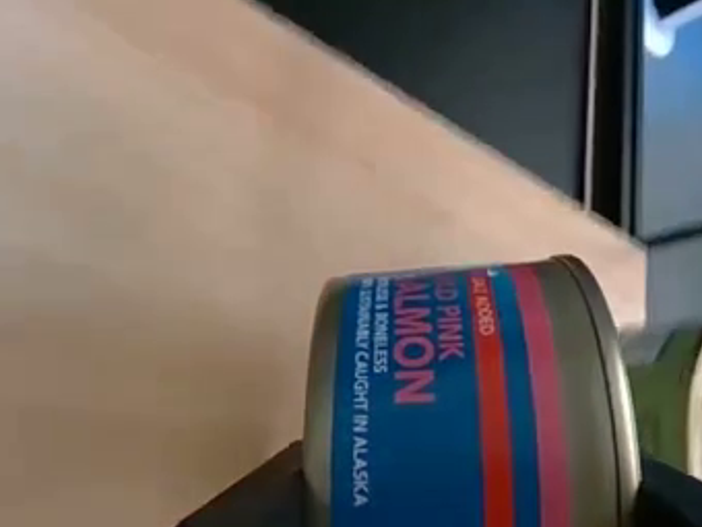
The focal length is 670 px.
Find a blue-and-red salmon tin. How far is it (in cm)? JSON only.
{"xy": [461, 486], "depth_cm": 8.3}
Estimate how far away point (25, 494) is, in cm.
13.2
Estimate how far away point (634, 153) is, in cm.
36.9
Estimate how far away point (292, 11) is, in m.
0.242
